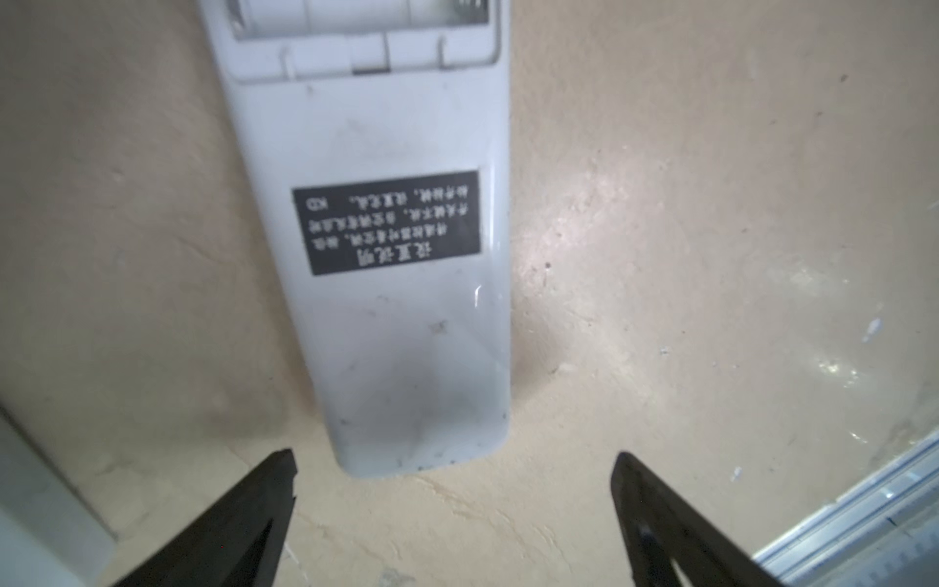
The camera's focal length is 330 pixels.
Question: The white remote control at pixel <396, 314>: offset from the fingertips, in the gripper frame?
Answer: Left 1.2 cm, up 4.7 cm, forward 0.5 cm.

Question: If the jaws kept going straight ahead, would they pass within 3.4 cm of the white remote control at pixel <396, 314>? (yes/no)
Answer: No.

